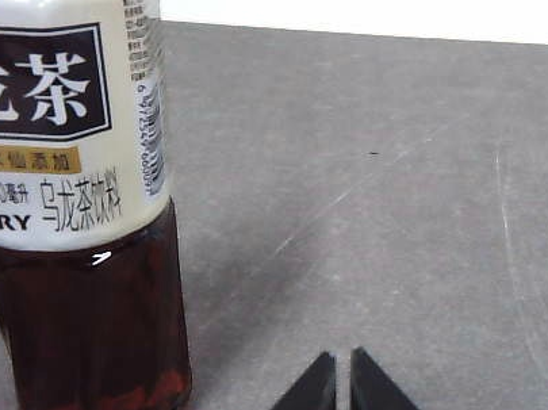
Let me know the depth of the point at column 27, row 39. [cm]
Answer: Roughly 14.7 cm.
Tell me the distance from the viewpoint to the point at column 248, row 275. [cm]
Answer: Close to 32.4 cm.
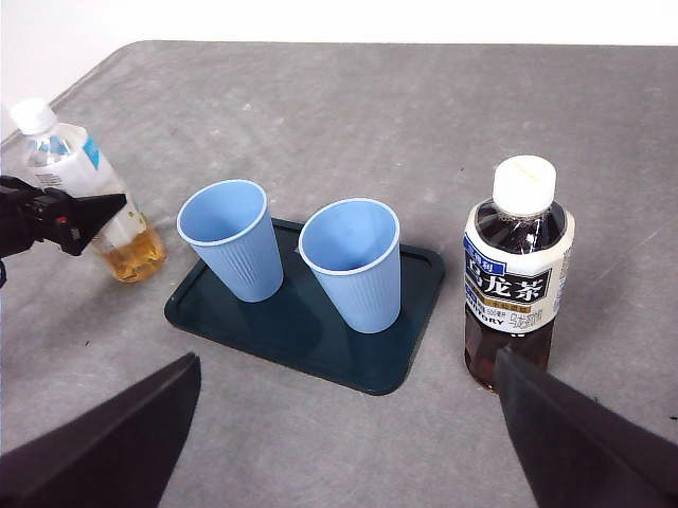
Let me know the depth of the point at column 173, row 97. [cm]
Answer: Roughly 80.8 cm.
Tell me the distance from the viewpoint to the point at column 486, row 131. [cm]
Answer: Close to 59.9 cm.
